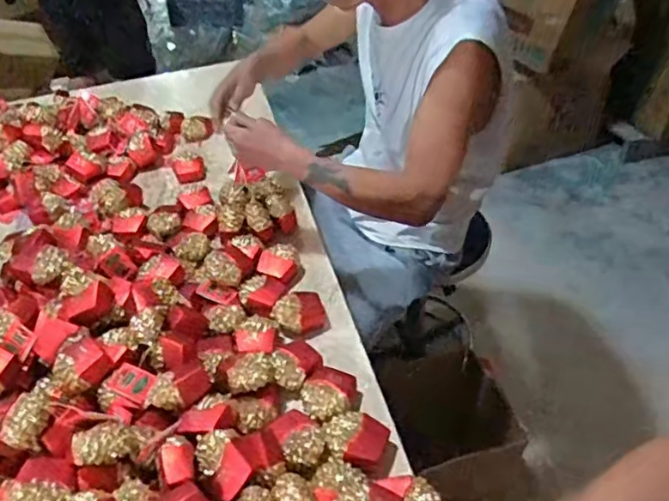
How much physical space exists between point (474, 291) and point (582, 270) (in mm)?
371

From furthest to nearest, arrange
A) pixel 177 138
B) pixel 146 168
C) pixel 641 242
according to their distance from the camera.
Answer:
pixel 641 242 > pixel 177 138 > pixel 146 168

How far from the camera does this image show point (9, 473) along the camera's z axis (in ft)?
2.307

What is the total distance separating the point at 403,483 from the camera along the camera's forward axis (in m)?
0.689

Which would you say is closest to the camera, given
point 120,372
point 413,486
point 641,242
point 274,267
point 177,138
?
point 413,486

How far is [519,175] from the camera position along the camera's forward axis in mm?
2255

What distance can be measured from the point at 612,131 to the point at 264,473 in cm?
207.0

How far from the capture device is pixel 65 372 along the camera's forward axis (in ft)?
2.536

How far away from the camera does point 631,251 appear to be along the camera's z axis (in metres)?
1.907

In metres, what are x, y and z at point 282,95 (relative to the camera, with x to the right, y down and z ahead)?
(-0.245, -0.721, 2.596)

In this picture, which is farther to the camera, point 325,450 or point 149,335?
point 149,335

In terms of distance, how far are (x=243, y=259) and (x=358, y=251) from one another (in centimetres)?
27.2

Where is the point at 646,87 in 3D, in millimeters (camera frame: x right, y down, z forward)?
(1083, -567, 1998)

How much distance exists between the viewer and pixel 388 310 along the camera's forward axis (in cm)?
117.1

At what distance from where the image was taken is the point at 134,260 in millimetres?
1010

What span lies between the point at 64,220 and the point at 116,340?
0.369 meters

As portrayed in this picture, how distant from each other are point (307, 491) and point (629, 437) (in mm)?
1496

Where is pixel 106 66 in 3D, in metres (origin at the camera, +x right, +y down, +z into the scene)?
(-1.009, -0.813, 2.431)

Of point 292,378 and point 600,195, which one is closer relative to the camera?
point 292,378

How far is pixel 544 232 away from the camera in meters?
2.055

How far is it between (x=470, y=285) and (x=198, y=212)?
103.1cm

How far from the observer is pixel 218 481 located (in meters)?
0.671
